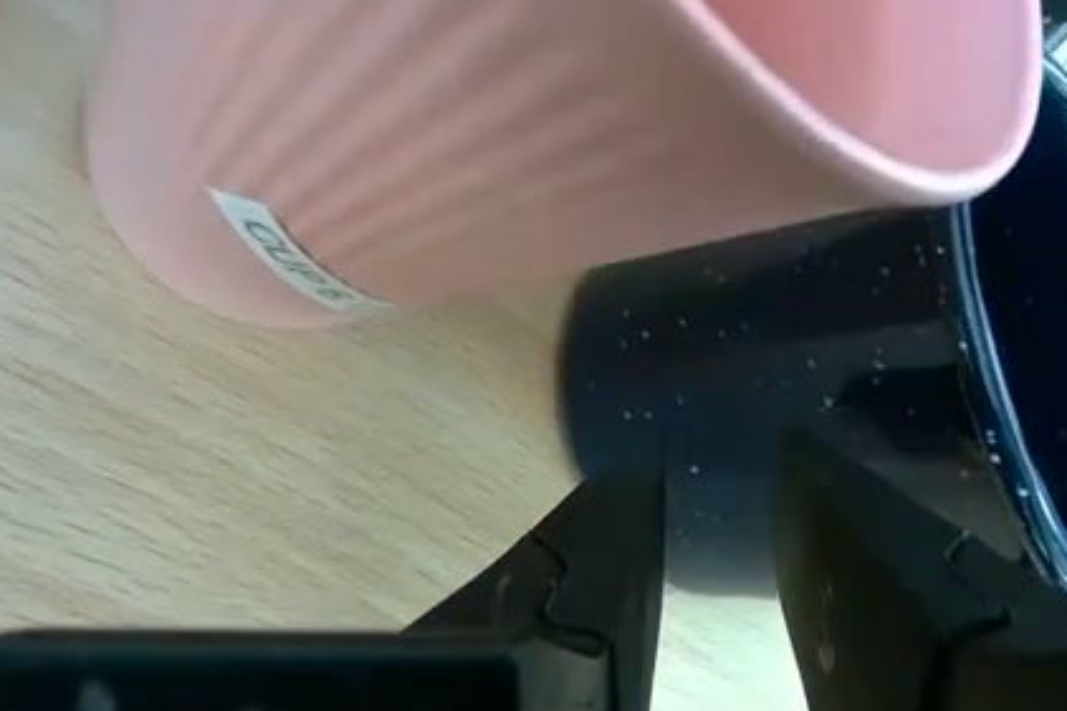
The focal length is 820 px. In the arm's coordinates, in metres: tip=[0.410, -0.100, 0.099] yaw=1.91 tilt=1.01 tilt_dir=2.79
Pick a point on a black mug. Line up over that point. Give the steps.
Black mug: pixel (954, 335)
Going straight down, the gripper lands at: (464, 506)
Gap right in the image: about 0.021 m
Gap up in the image: about 0.016 m
Image right, in the arm's axes = (cos(yaw), sin(yaw)) = (cos(1.91), sin(1.91)) = (-0.333, 0.943)
Image up, in the arm's axes = (-sin(yaw), cos(yaw)) = (-0.943, -0.333)
Move = gap right * image right + gap up * image up = 0.021 * (-0.333, 0.943) + 0.016 * (-0.943, -0.333) = (-0.022, 0.014) m
New position = tip + move = (0.410, -0.100) + (-0.022, 0.014) = (0.388, -0.086) m
Distance to move = sqrt((-0.022)^2 + 0.014^2) = 0.026 m
Lined up before moving (within 0.02 m)? 0.026 >= 0.02, so no
